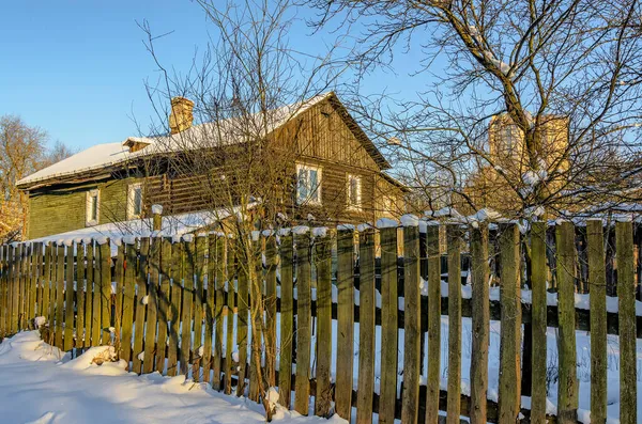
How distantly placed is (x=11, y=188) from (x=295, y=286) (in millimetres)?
40045

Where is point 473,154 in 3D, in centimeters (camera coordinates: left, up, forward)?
(-130, 49, 380)

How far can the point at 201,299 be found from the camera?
4.14 metres

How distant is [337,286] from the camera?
3320 mm

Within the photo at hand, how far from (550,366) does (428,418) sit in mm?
2603

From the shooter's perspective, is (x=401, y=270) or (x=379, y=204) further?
(x=379, y=204)

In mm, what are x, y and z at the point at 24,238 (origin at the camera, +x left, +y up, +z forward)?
(19012, -1713, 28547)

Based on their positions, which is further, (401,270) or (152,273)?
(152,273)

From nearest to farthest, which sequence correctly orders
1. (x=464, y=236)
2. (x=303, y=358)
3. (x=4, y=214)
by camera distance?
(x=464, y=236) < (x=303, y=358) < (x=4, y=214)

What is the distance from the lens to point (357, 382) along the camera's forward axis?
3.16m

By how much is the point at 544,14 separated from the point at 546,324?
2324 millimetres

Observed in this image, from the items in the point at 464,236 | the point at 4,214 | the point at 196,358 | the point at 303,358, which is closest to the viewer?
the point at 464,236

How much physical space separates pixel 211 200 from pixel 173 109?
43.2 inches

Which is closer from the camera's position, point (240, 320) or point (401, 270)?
point (401, 270)

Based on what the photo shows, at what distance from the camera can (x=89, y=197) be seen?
1995cm

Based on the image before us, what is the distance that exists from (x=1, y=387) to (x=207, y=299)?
2002 millimetres

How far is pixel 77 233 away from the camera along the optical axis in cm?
1669

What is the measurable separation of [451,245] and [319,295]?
1101 millimetres

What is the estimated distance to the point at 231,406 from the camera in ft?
11.7

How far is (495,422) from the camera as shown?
2676 millimetres

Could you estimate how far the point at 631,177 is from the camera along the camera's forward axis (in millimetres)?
2830

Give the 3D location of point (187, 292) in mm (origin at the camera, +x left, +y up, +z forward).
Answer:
(1263, -761, 4227)

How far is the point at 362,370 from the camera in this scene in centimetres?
314
